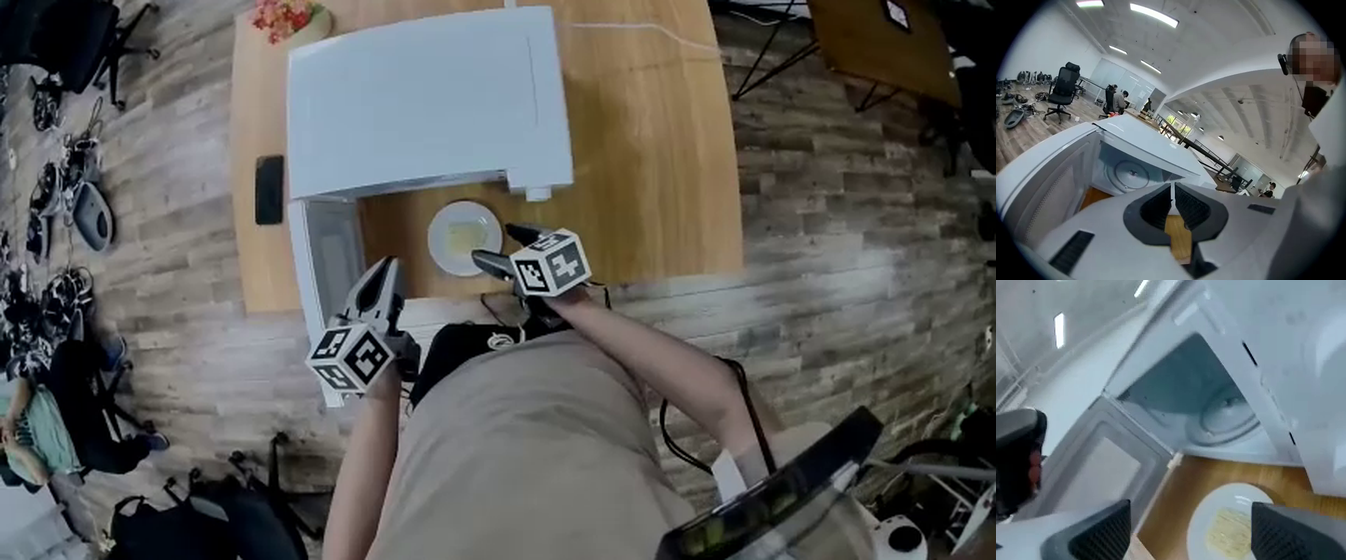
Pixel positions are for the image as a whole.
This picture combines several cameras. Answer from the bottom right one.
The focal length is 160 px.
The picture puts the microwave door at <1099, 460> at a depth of 324 mm.
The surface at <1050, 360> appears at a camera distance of 3950 mm.
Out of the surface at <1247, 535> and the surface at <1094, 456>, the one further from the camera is the surface at <1094, 456>.
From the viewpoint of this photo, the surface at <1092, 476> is 314 mm away.
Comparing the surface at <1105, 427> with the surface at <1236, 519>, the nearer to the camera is the surface at <1236, 519>.
